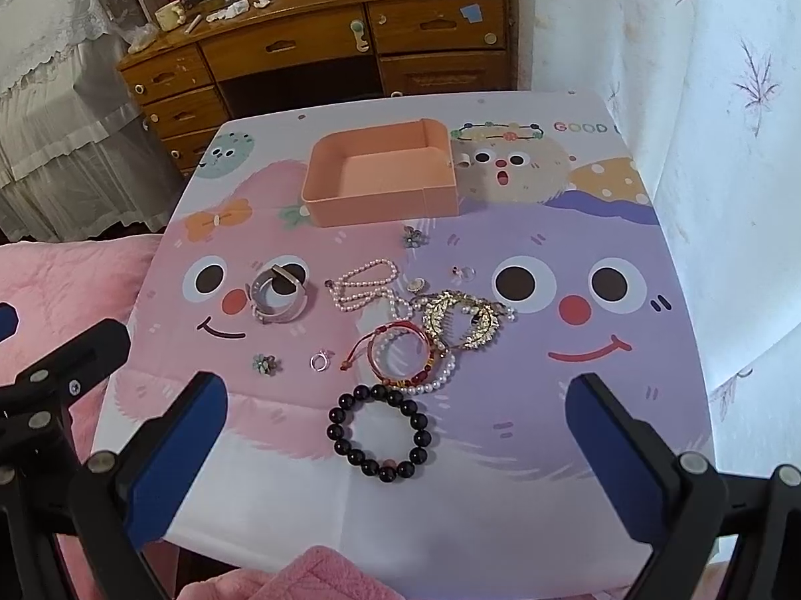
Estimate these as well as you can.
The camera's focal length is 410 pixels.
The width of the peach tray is 7.4 inches.
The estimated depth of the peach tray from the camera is 20.5 inches.
